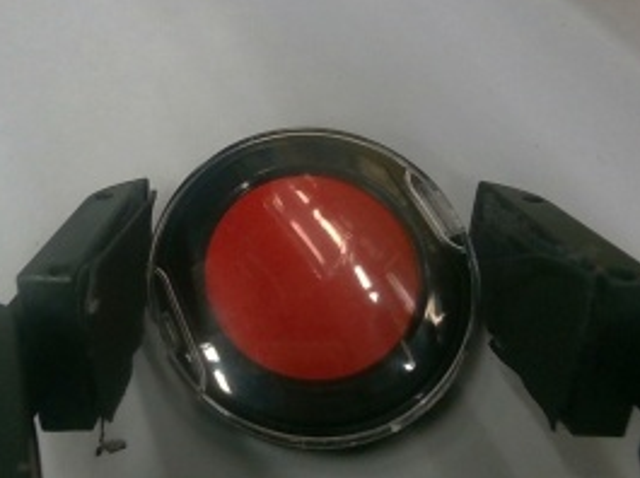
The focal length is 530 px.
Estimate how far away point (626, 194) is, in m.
0.114
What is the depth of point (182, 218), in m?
0.091
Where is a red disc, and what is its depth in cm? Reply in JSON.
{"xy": [312, 278], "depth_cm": 8.5}
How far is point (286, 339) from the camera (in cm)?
8.1
